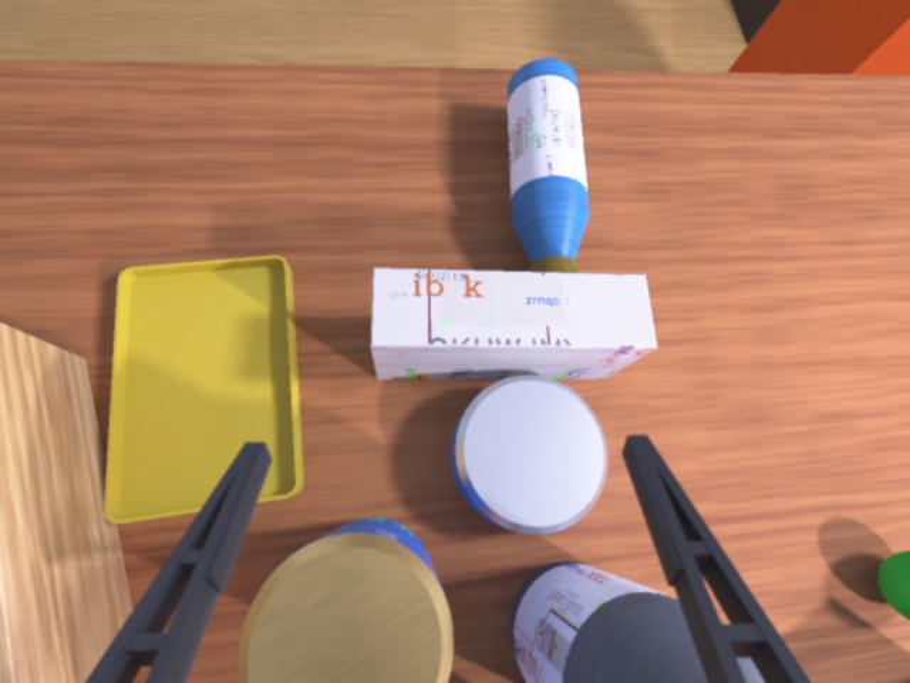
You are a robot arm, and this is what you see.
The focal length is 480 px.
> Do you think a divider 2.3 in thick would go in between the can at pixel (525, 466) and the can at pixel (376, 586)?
No.
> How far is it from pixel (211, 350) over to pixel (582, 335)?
8.5 in.
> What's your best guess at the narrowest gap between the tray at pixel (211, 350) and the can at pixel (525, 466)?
3.3 in.
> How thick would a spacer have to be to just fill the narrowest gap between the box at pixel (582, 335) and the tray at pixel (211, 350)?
1.9 in.
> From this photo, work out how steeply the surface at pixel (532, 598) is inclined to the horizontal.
90 degrees.
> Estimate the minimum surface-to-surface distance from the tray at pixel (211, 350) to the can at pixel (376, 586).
1.2 in.
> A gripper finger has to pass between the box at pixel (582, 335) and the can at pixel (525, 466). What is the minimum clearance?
0.2 in.
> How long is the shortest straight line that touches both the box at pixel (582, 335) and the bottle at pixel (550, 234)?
0.5 in.
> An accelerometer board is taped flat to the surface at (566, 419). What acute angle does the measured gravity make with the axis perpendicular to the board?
0 degrees.
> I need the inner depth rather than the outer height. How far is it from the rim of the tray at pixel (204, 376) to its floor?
0.4 in.
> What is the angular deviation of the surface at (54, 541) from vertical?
0 degrees.
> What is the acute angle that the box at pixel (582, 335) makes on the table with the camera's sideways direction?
1 degree.
